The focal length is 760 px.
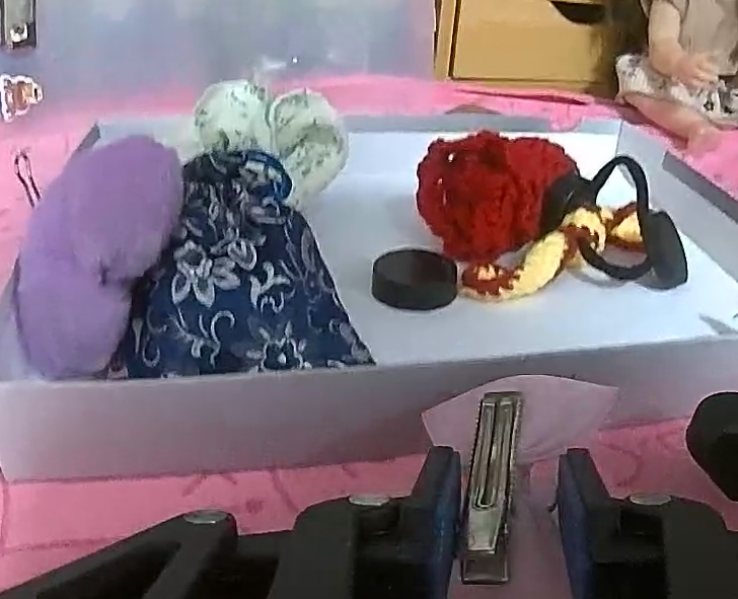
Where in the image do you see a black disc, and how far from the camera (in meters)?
(414, 281), 0.285 meters

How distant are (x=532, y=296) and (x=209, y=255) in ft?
0.430

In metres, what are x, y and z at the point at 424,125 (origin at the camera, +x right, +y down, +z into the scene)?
(0.028, -0.094, 0.402)

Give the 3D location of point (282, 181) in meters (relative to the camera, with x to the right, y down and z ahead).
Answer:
(-0.032, -0.042, 0.268)

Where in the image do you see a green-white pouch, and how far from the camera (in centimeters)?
[284,128], 32.9 centimeters

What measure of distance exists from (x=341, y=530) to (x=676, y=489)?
14.9 cm

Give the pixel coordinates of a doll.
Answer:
(706, 20)

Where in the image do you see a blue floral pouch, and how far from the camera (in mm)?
(244, 284), 230 mm

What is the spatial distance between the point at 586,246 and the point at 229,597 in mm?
246

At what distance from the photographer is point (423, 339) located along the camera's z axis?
0.269 metres

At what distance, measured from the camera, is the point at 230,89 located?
1.084 feet

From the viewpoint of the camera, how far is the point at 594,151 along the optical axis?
1.377ft

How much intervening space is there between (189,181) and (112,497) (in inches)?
4.34

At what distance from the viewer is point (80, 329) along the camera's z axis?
0.217 m

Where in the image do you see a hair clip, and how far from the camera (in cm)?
(493, 502), 14.3 cm

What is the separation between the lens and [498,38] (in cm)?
57.2

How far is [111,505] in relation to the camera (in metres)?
0.196

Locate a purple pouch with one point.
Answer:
(97, 253)

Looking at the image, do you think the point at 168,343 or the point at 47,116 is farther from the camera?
the point at 47,116

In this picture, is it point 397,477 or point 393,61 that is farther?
point 393,61

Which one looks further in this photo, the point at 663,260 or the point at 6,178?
the point at 6,178

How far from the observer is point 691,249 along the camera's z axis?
13.44 inches

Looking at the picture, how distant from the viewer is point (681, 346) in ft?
0.701
